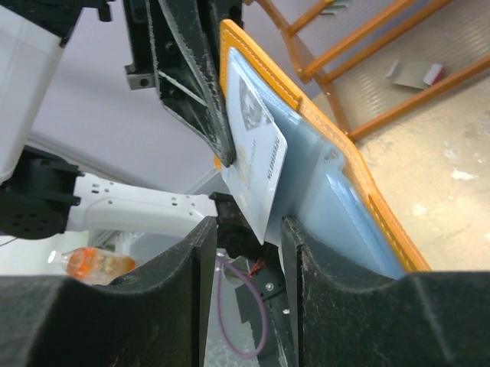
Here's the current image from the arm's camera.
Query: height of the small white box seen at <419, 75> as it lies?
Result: ~21 mm
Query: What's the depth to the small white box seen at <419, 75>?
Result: ~483 mm
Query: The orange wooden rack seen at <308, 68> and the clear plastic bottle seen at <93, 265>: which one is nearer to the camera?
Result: the orange wooden rack
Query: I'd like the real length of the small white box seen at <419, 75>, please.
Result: ~82 mm
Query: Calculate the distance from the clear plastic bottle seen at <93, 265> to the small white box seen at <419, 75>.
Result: ~816 mm
